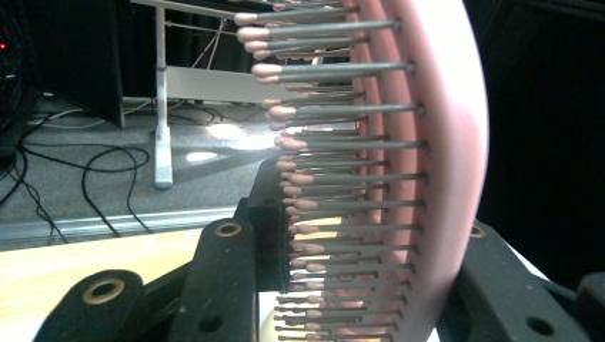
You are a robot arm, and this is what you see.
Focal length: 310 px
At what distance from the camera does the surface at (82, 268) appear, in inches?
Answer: 12.2
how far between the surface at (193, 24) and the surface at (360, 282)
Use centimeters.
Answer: 179.6
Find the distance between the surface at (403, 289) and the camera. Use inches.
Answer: 2.7
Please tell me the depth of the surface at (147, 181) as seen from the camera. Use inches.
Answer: 52.6
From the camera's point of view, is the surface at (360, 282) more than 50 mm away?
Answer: Yep.
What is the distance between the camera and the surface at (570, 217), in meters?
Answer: 0.979
